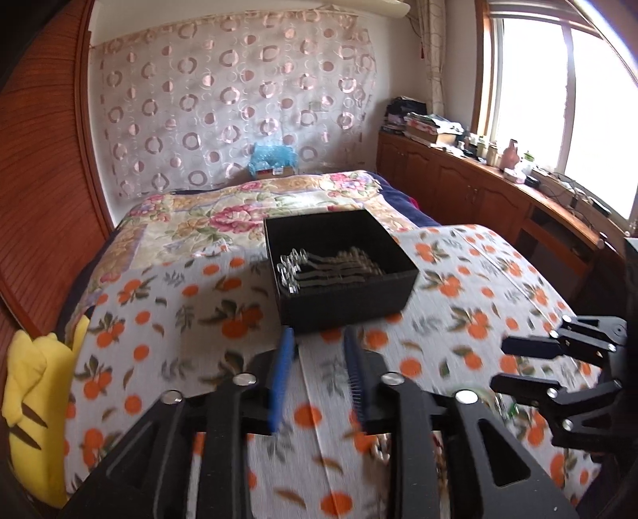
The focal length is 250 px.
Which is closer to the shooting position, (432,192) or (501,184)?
(501,184)

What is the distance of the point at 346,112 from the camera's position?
5.680 ft

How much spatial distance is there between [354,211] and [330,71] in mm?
1927

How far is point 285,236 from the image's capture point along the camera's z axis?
0.923ft

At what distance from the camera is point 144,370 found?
0.174 meters

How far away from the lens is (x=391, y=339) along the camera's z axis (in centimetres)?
21.8

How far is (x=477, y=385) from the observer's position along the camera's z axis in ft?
0.570

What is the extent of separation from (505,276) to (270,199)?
1047 mm

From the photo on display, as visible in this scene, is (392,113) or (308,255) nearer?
(308,255)

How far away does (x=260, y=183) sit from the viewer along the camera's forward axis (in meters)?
1.240

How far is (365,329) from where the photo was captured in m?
0.227

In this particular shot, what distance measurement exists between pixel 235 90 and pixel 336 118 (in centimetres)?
85.5

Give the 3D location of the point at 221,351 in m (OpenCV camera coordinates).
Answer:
(-0.088, 0.072, 0.202)

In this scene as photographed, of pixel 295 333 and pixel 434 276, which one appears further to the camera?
pixel 434 276

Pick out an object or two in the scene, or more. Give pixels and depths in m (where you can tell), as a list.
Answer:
- yellow plush [36,399]
- floral quilt [223,216]: 1.015 m
- black open box [343,264]: 0.268 m

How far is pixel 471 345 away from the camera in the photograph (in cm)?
20.9

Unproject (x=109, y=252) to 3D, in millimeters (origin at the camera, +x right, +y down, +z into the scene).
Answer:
(-801, -72, 687)

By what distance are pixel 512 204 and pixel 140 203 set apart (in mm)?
1996
